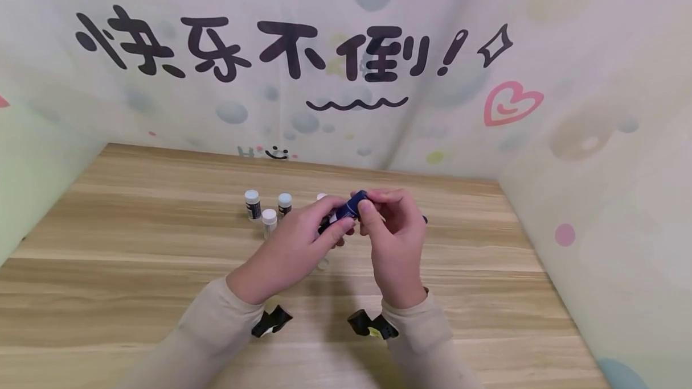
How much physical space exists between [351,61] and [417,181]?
0.372 meters

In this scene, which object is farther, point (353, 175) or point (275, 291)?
point (353, 175)

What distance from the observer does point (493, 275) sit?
22.81 inches

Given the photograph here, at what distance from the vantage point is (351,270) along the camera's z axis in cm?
52.1

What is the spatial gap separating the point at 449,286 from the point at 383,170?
0.352 metres

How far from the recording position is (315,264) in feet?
1.001

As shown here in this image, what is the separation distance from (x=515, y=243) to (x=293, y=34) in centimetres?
67.7

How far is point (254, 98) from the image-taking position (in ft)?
1.740

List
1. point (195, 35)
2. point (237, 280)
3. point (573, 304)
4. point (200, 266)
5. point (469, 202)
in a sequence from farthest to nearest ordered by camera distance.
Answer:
point (469, 202), point (573, 304), point (200, 266), point (195, 35), point (237, 280)

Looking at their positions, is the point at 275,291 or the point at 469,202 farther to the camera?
the point at 469,202

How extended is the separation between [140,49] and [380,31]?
1.277ft

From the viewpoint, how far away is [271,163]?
680 millimetres

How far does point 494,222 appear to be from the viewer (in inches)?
26.49

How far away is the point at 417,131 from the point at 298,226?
0.436 metres

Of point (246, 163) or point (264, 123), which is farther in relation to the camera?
point (246, 163)

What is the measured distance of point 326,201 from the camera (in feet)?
1.079

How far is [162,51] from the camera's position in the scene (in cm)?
43.8

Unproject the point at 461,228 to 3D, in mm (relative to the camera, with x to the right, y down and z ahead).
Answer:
(273, 89, 637)

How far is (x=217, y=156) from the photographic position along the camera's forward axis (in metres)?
0.676

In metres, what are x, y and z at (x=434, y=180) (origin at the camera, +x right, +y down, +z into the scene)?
(0.239, -0.042, 0.725)

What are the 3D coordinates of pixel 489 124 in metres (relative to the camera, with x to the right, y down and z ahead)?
(0.329, -0.179, 0.614)

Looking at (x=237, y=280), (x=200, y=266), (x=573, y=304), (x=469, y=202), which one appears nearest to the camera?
(x=237, y=280)

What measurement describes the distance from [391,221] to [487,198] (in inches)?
19.45
